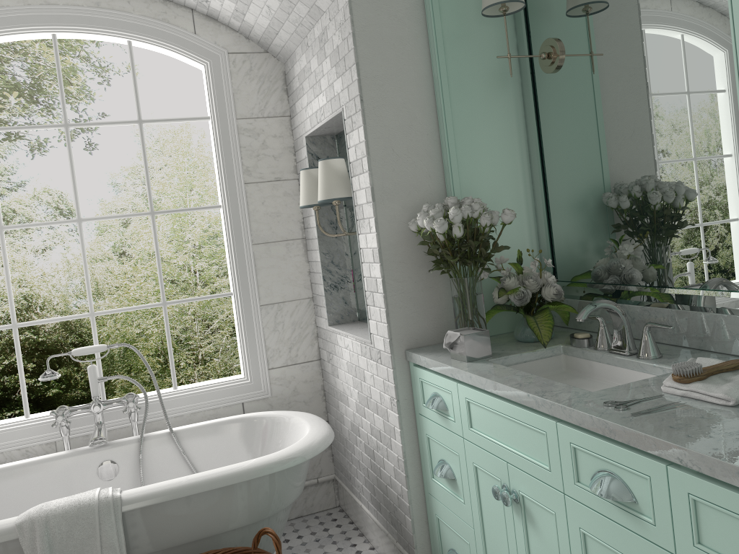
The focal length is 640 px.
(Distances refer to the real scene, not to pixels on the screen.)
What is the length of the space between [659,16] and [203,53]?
2.49 meters

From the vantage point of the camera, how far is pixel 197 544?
2.72 meters

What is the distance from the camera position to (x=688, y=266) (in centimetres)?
222

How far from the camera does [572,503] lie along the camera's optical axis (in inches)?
71.0

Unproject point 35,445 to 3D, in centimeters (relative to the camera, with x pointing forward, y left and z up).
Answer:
(338, 177, -103)

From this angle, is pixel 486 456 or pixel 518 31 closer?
pixel 486 456

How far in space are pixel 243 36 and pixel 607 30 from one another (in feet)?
7.14

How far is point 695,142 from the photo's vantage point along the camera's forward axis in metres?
2.13

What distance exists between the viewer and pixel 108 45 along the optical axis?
827cm

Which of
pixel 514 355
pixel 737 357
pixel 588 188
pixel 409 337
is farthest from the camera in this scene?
pixel 409 337

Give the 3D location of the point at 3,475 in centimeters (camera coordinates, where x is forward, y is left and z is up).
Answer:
(308, 176, -109)

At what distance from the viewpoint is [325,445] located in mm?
2958

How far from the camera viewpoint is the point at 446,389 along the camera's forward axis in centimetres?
249

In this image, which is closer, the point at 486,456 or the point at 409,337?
the point at 486,456

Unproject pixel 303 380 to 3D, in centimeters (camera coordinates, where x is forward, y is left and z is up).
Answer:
(389, 40, -79)

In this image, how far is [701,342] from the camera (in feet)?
7.18

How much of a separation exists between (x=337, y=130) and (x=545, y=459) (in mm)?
2178

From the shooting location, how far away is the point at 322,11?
10.0 ft

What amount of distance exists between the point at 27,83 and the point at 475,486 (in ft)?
25.7

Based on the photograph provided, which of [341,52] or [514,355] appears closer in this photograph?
[514,355]

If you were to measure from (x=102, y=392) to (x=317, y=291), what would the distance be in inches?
51.7

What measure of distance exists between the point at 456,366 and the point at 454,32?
1.48 meters

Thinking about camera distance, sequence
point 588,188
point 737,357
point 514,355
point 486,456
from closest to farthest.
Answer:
point 737,357 < point 486,456 < point 514,355 < point 588,188
